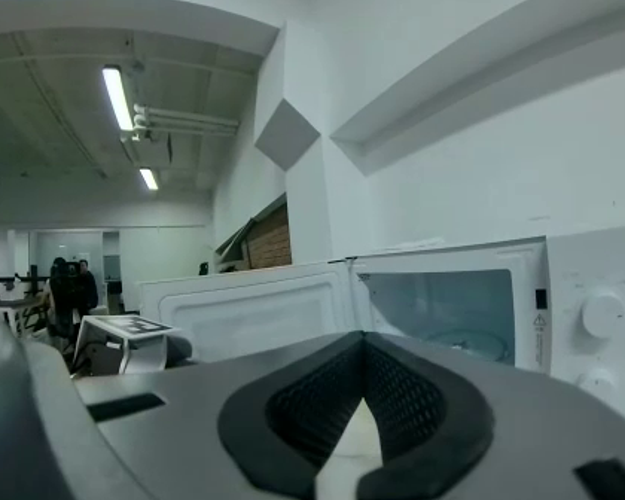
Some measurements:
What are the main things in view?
A gripper with black fingers, a white microwave, ceiling lights, pipes, white walls and people in the background
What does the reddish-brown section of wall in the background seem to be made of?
Brick
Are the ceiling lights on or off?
The ceiling lights are on.
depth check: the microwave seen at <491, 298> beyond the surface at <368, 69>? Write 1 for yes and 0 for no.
0
